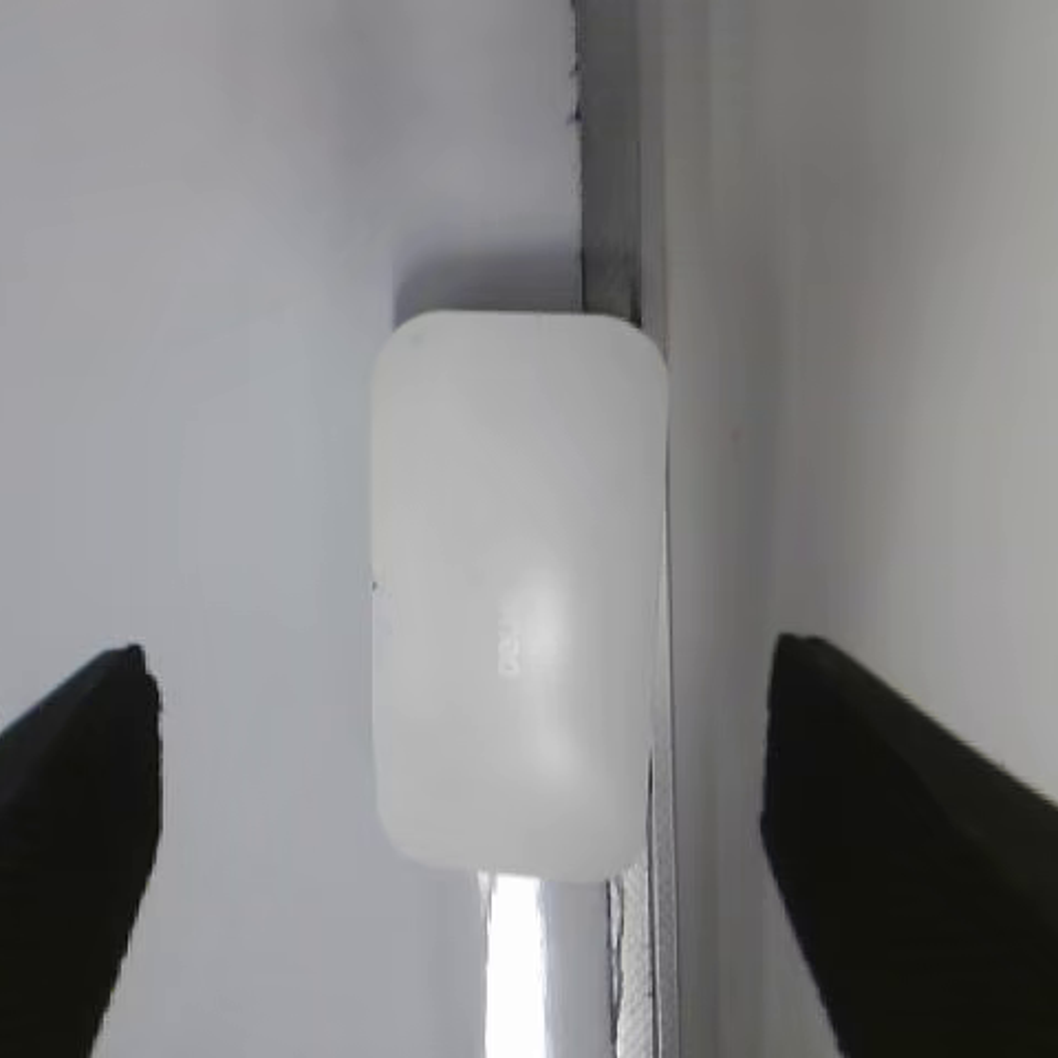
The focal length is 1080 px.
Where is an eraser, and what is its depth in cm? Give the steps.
Location: (519, 598)
Edges: (508, 872), (521, 312)
Apparent size = sqrt((521 - 508)^2 + (872 - 312)^2) = 560 px
Physical size: about 13.2 cm
Depth = focal length * physical size / apparent size = 1080 * 13.2 / 560 = 25.5 cm
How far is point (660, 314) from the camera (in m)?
0.251
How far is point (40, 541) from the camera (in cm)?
27.8
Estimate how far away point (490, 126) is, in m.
0.243
